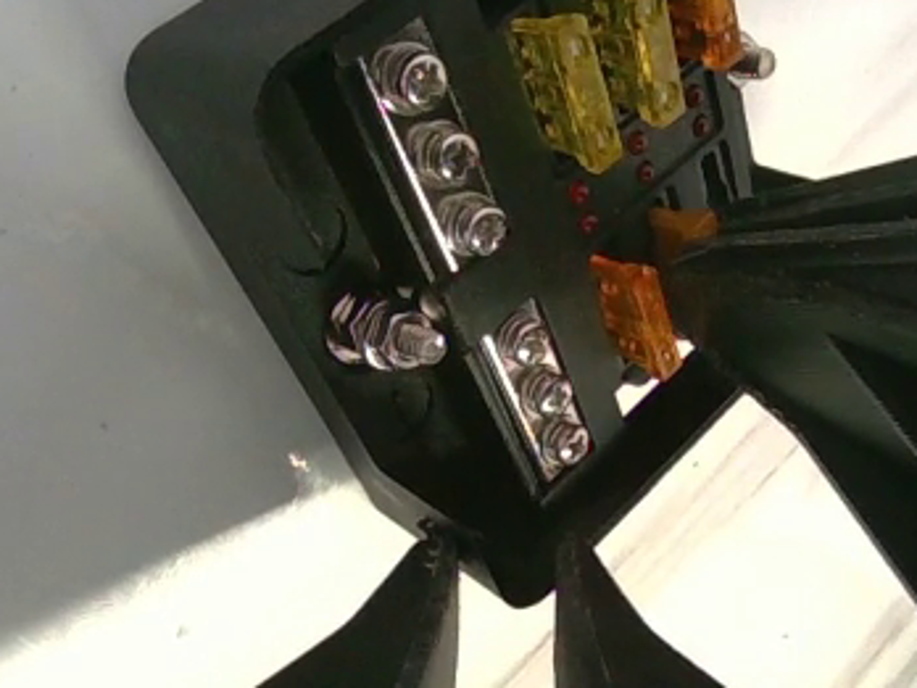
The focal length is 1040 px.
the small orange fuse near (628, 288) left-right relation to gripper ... right
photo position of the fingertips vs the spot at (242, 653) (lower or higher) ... higher
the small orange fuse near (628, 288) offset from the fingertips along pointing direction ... 25 millimeters
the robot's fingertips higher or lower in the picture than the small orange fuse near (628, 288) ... lower
